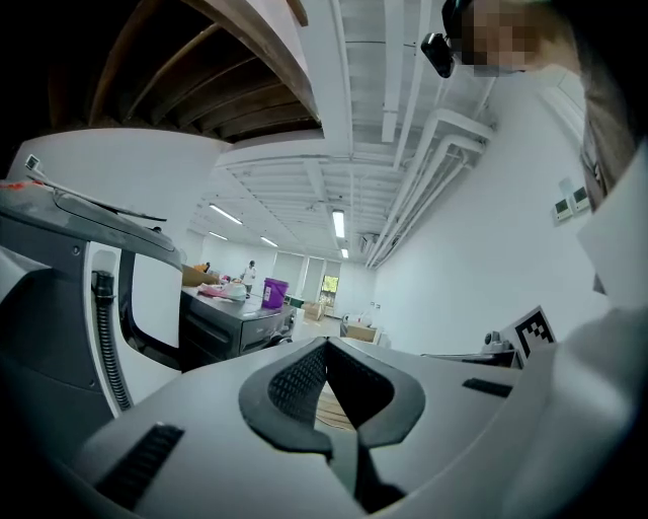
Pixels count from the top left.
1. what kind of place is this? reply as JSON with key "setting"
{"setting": "indoor workspace with white walls and exposed ceiling pipes"}
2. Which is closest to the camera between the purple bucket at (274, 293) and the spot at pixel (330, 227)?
The purple bucket at (274, 293).
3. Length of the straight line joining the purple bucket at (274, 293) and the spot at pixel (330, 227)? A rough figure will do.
2.7m.
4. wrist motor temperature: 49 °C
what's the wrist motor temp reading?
The wrist motor temperature is 49 °C.
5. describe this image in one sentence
A fisheye view from a gripper camera shows a white-walled indoor workspace with exposed pipes and ceiling lights, cluttered tables, a grey machine-like object on the left and a person with a blurred face at the upper right.
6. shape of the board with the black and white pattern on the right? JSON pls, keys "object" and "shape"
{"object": "patterned board", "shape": "square"}
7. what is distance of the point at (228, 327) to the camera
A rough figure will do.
0.5m.
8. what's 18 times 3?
It's 54
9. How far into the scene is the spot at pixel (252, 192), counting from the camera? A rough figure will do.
2.9m.
